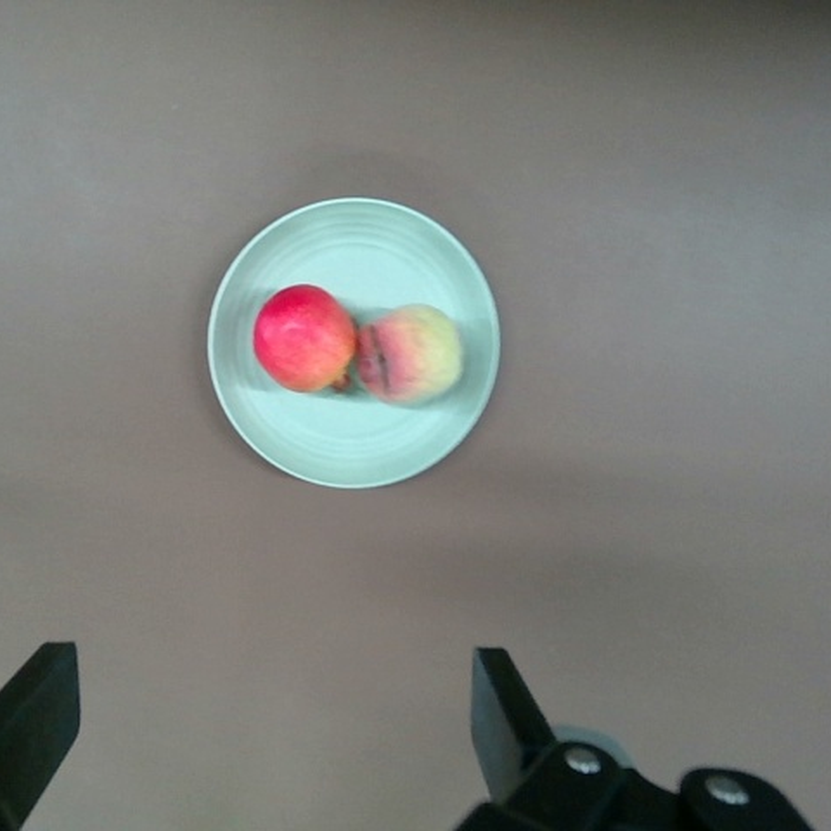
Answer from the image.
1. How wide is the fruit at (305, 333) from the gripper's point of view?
75 mm
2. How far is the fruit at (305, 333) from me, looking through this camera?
477 mm
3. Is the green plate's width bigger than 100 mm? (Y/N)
Y
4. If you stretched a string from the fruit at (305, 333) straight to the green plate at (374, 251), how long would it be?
104 mm
